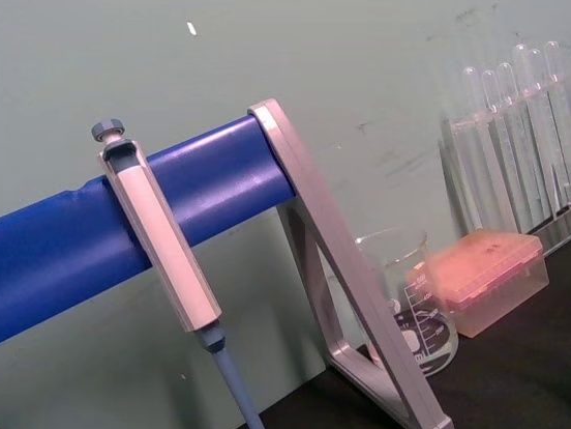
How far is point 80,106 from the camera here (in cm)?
41.9

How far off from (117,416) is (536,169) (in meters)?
0.652

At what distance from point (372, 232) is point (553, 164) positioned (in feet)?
1.063

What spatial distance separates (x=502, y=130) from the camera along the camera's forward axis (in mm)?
572

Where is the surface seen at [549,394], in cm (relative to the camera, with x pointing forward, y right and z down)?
(35.9, 24.2, 16.5)

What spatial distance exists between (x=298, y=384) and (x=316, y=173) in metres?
0.315

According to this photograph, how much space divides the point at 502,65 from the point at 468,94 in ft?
0.224

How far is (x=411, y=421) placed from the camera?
0.358 meters

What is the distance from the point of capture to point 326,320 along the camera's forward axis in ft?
1.540

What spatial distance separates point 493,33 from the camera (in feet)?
1.920

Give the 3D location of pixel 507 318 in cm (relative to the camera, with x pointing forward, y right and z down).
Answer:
(47.0, 26.4, 12.4)

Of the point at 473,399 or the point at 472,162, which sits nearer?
the point at 473,399

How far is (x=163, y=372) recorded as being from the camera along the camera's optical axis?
0.459 m

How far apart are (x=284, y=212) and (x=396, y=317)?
0.164m

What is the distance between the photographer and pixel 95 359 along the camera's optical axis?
433 millimetres

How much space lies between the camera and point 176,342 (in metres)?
0.462

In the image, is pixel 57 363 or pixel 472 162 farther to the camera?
pixel 472 162

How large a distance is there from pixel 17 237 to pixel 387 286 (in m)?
0.320

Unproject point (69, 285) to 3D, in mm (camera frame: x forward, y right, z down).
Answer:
(252, -131, 43)

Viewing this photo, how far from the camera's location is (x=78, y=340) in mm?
426
